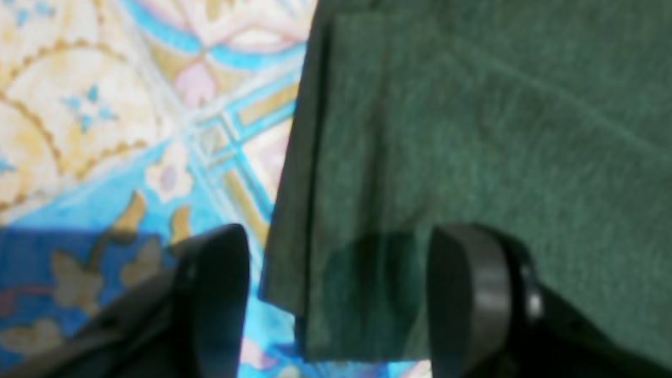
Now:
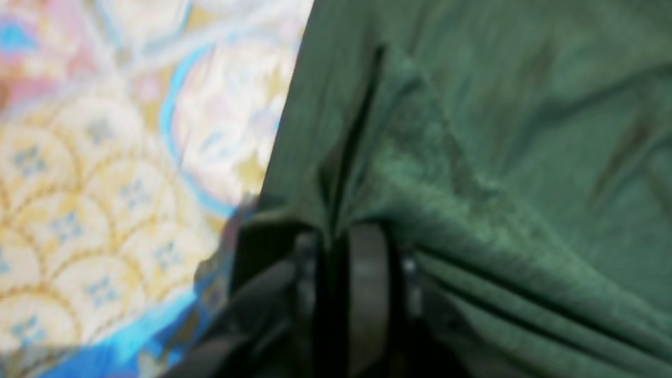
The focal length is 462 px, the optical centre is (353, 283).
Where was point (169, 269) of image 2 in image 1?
[95, 128]
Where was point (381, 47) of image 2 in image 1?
out of view
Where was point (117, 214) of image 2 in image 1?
out of view
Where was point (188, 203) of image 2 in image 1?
[114, 18]
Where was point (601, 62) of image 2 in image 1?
out of view
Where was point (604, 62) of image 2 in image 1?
out of view
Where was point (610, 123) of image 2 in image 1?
out of view
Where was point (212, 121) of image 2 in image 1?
out of view
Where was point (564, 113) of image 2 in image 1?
out of view
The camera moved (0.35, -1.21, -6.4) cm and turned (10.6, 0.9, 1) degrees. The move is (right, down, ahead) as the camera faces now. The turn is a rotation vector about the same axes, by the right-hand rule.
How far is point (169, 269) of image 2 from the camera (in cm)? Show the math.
Match in image 1: (95, 128)
Lens distortion: small
Corrected for the turn = (95, 128) rotated by (-10.6, -0.9, -1) degrees = (95, 222)
Shift in x = 95 - 169 = -74 px
Pixels from centre = 95 - 353 = -258 px
Depth = (focal length × move right - pixels from centre × move ahead) / shift = (462 × 0.35 - (-258) × (-6.4)) / (-74) = (161.7 - 1651.2) / (-74) = -1489.5 / (-74) = 20.1 cm
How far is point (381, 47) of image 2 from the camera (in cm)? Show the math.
Match in image 1: out of view, so can't triangulate
Depth by eye ≈ 22.3 cm
